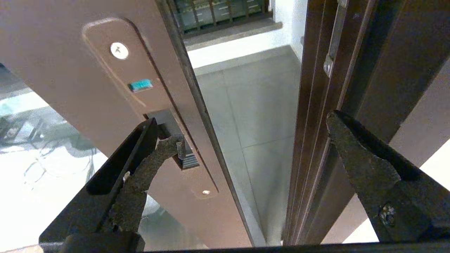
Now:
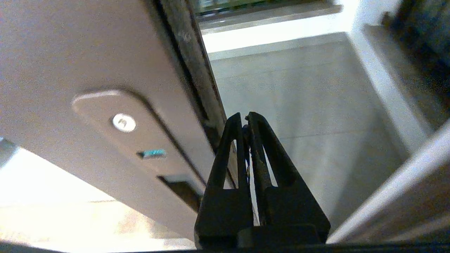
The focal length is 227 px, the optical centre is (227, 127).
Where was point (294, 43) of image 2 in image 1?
[244, 58]
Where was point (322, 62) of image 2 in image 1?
[271, 73]
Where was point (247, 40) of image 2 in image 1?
[201, 60]
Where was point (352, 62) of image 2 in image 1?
[296, 70]
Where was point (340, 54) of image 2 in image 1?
[286, 65]
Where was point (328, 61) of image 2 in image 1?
[276, 71]
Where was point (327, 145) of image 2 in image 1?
[282, 147]
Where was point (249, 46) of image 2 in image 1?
[204, 65]
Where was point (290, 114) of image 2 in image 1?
[247, 123]
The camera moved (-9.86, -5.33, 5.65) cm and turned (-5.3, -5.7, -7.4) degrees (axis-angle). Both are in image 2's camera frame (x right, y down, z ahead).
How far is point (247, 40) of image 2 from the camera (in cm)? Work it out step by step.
In image 1: (201, 60)
Lens distortion: small
With the camera's turn undone = (201, 60) rotated by (5.3, 5.7, 7.4) degrees = (234, 35)
Shift in x = 234 − 247 = -13 px
Pixels from centre = 234 − 227 = 7 px
Depth = (focal length × move right − pixels from centre × move ahead) ÷ shift = (227 × (-9.86) − 7 × 5.65) ÷ (-13) = (-2238.22 − 39.55) ÷ (-13) = -2277.77 ÷ (-13) = 175.2 cm
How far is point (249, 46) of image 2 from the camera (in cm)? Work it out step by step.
In image 1: (204, 65)
Lens distortion: small
With the camera's turn undone = (204, 65) rotated by (5.3, 5.7, 7.4) degrees = (236, 41)
Shift in x = 236 − 249 = -13 px
Pixels from centre = 236 − 227 = 9 px
Depth = (focal length × move right − pixels from centre × move ahead) ÷ shift = (227 × (-9.86) − 9 × 5.65) ÷ (-13) = (-2238.22 − 50.85) ÷ (-13) = -2289.07 ÷ (-13) = 176.1 cm
